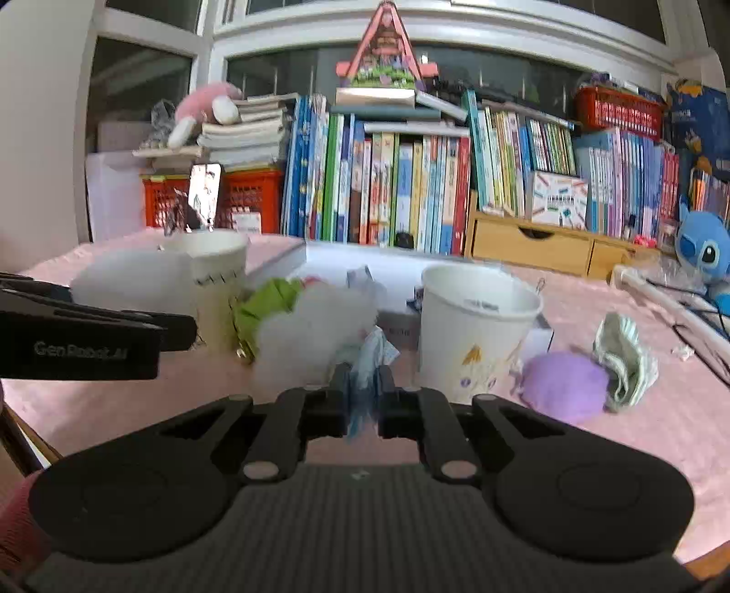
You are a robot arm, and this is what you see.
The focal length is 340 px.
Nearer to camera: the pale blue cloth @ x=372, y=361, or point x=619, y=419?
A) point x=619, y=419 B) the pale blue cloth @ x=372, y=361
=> B) the pale blue cloth @ x=372, y=361
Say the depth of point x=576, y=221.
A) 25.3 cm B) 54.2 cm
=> B) 54.2 cm
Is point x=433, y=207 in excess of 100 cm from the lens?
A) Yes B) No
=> B) No
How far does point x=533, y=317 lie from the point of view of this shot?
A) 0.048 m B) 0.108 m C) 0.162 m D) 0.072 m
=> C) 0.162 m
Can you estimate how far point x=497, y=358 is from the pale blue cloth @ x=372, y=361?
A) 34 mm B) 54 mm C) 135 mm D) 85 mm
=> D) 85 mm
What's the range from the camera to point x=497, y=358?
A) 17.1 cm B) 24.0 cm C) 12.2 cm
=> A) 17.1 cm
